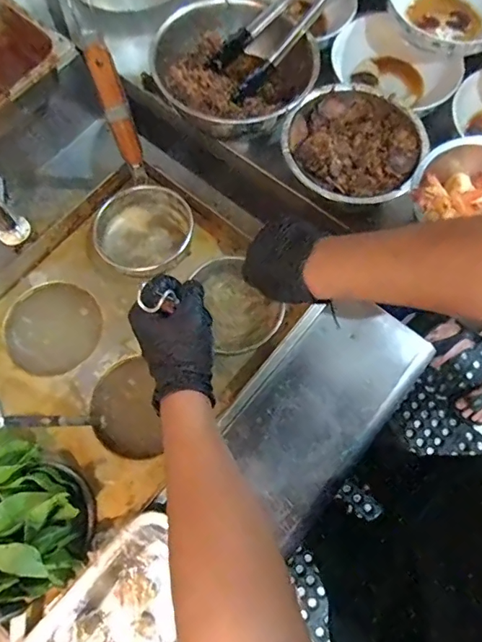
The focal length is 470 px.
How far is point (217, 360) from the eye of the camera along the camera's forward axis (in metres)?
0.605

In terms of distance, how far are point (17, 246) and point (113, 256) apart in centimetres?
13.5

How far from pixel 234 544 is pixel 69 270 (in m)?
0.445

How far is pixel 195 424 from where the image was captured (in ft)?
1.274

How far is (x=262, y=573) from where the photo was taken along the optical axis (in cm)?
32.6

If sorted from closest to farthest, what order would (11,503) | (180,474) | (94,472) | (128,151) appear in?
(180,474) → (11,503) → (94,472) → (128,151)

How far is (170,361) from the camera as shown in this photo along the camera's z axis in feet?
1.415

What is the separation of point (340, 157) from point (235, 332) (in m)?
0.262

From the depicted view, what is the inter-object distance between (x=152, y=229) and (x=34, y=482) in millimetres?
363

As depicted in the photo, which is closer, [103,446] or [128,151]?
[103,446]

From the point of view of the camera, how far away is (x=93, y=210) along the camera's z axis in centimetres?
65.0

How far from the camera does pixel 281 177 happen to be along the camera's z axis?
63.3 centimetres

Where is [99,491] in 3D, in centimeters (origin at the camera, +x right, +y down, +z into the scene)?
(-16.6, 20.0, 55.0)

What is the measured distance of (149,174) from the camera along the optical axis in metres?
0.662

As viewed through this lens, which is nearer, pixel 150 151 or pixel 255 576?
pixel 255 576

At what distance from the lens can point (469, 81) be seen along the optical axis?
0.637 m

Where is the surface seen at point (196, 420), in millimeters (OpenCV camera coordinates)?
(-37, 83, 391)

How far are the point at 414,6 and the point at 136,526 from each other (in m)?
0.750

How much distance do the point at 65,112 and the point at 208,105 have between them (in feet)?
0.731

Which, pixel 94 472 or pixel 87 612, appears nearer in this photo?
pixel 87 612

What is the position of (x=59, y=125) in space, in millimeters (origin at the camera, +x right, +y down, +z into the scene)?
(-265, -286, 687)

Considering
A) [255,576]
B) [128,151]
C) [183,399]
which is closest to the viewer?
[255,576]

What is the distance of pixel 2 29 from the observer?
60.3 cm
